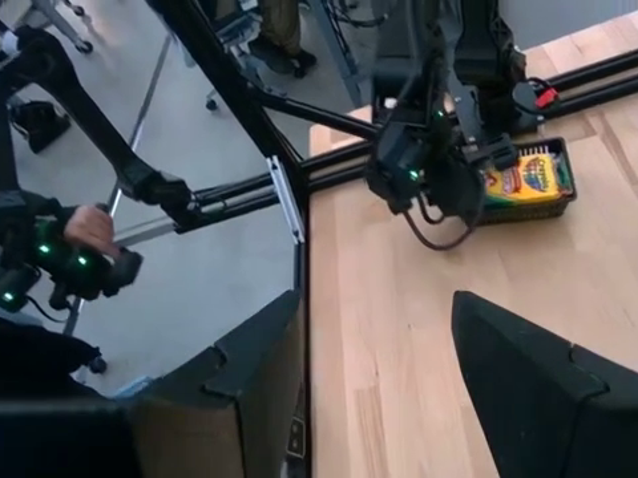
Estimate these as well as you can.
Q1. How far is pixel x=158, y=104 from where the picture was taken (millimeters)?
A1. 3265 mm

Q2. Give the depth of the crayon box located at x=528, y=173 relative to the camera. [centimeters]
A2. 56.0 cm

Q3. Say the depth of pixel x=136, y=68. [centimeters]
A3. 386.4 cm

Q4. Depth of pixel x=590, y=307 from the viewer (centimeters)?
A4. 49.2 cm

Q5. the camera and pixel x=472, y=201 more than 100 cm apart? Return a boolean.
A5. False

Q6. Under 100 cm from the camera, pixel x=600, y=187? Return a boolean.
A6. True

